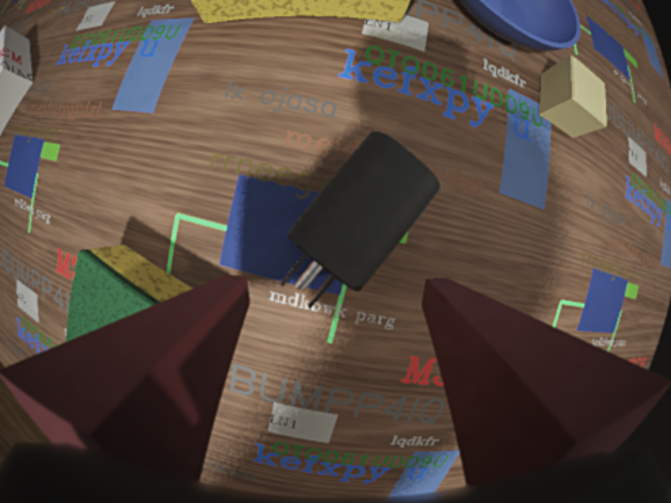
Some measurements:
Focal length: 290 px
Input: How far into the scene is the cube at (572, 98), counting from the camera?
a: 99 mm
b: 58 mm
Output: a
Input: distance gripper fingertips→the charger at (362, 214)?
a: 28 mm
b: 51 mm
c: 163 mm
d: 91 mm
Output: a
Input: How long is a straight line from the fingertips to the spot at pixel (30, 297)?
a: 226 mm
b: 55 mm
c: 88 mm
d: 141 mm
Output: a
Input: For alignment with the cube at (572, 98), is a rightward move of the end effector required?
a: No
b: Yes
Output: b
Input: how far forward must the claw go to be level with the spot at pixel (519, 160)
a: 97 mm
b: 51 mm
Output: b
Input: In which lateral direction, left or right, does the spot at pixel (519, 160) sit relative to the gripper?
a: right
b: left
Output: a
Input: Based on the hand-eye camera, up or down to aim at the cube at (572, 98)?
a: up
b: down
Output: a
